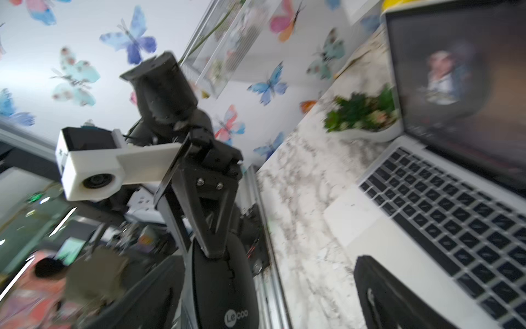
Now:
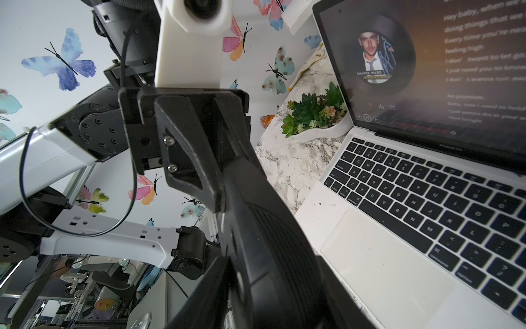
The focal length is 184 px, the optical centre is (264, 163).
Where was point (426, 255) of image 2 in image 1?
[454, 279]
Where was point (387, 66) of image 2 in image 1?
[457, 89]
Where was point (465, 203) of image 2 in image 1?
[506, 242]
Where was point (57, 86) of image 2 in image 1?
[126, 60]
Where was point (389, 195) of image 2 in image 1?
[427, 214]
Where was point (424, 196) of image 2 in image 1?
[465, 224]
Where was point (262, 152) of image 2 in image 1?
[299, 140]
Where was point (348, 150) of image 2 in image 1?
[390, 159]
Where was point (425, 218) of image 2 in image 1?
[459, 245]
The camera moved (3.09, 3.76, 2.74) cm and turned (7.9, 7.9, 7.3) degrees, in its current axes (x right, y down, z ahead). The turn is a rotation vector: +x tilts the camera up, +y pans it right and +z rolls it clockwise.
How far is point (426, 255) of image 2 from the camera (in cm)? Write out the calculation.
In image 1: (454, 279)
Lens distortion: small, but non-square pixels can throw off triangulation
Depth: about 20.8 cm
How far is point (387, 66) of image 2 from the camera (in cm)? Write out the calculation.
In image 1: (457, 89)
Lens distortion: small, but non-square pixels can throw off triangulation
Depth: about 22.3 cm
